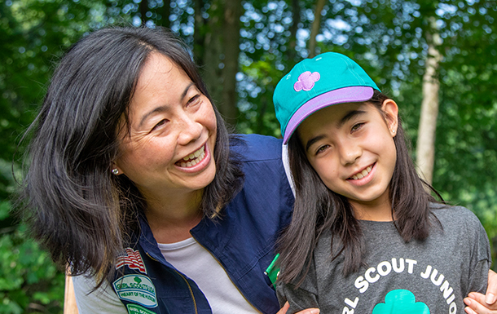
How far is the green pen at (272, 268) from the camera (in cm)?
181.1
